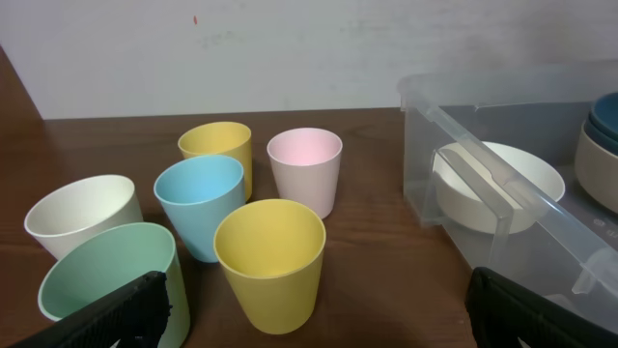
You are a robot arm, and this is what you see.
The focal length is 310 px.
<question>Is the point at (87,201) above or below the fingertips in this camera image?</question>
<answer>above</answer>
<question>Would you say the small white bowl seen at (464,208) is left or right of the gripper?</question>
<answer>right</answer>
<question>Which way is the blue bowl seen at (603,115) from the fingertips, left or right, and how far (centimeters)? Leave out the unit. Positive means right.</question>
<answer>+28.6</answer>
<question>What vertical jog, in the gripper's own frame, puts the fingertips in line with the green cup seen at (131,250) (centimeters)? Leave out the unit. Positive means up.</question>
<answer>-8.1</answer>
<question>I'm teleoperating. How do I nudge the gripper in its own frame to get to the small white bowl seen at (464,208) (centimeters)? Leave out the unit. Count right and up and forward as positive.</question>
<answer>[+13.0, -6.9, +15.3]</answer>
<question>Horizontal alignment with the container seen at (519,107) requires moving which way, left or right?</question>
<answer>right</answer>
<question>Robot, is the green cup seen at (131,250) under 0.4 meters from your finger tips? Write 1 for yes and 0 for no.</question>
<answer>1</answer>
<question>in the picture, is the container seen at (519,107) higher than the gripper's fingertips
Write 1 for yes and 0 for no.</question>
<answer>1</answer>
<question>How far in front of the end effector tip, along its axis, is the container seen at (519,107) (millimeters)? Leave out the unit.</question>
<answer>274</answer>
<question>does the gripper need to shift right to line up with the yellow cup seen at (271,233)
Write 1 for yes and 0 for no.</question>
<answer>0</answer>
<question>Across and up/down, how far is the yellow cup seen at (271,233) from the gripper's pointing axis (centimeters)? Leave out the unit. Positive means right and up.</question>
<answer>[-3.1, -8.1]</answer>
